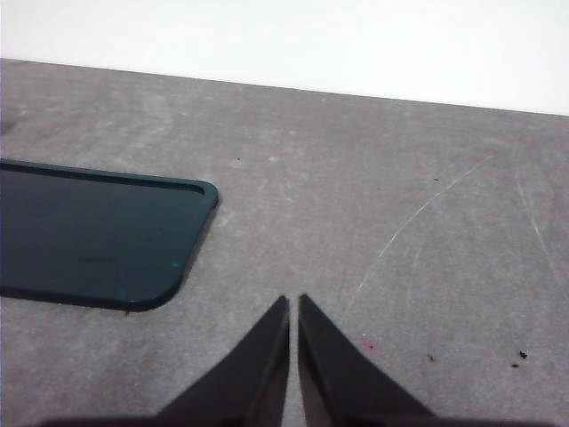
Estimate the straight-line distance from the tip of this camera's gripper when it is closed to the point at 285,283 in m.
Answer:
0.173

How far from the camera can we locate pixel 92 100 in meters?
0.564

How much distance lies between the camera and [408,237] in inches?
14.00

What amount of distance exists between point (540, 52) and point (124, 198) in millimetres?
647

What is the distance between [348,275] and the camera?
0.307 metres

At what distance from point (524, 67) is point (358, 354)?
71.0 centimetres

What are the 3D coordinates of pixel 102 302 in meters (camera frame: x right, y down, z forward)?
(-0.122, 0.058, 0.260)

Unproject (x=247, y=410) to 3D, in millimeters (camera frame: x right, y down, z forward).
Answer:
(-7, 33, 68)

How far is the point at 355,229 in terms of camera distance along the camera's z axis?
357 mm

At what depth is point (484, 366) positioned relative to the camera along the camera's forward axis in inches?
9.75

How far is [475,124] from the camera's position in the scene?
24.02 inches

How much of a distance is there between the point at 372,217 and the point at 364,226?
0.064 ft

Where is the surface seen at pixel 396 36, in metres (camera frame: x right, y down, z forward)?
(0.164, -0.276, 0.632)

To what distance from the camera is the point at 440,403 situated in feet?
0.737

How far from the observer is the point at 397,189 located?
1.399 feet

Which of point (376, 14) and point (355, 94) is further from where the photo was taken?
point (355, 94)

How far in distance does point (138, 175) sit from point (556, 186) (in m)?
0.457

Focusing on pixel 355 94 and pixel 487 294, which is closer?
pixel 487 294

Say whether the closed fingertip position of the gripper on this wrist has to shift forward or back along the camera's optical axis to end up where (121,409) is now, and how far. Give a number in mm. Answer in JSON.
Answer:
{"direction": "forward", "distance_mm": 84}

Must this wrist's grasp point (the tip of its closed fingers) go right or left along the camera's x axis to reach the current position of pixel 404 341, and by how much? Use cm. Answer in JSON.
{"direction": "right", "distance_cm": 7.2}

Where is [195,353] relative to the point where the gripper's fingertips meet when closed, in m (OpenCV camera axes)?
(-0.058, 0.054, 0.116)

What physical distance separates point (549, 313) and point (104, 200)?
36.9 centimetres

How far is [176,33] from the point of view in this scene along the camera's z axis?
2.153ft

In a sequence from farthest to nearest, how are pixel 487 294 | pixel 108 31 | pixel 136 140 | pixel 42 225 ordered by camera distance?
pixel 108 31 → pixel 136 140 → pixel 42 225 → pixel 487 294

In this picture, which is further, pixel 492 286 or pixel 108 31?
pixel 108 31

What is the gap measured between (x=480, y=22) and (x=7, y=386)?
2.311 ft

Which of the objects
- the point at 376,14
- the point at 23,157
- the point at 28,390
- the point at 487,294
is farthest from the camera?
the point at 376,14
